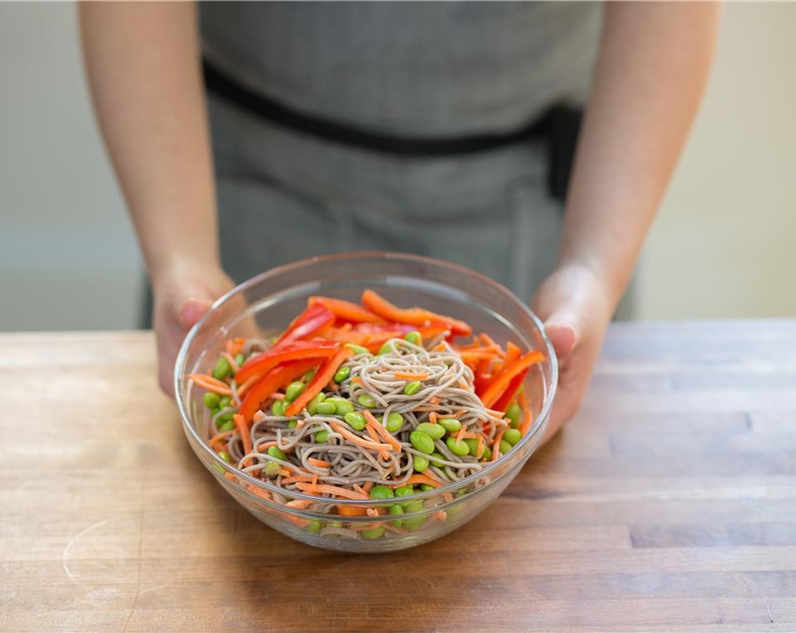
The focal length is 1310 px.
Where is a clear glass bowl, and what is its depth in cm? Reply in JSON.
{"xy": [403, 290], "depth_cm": 97.9}
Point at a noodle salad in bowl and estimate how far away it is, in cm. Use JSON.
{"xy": [365, 422], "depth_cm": 81.1}
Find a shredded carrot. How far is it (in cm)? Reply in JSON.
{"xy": [331, 490], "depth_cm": 79.2}
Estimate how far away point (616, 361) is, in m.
1.00
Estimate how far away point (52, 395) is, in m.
0.98
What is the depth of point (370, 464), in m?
0.81
